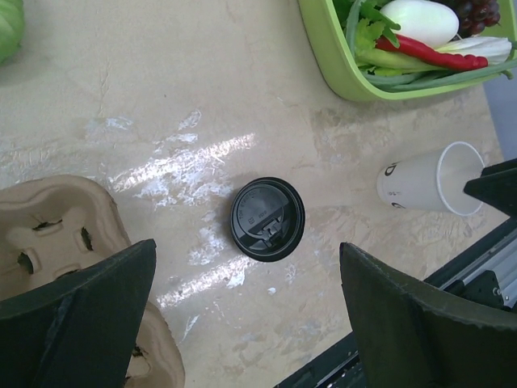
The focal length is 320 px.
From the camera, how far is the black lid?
About 37.0cm
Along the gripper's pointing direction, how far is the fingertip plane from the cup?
About 17.3cm
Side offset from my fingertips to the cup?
Right: 20.1cm
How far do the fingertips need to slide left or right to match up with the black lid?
Right: 1.5cm
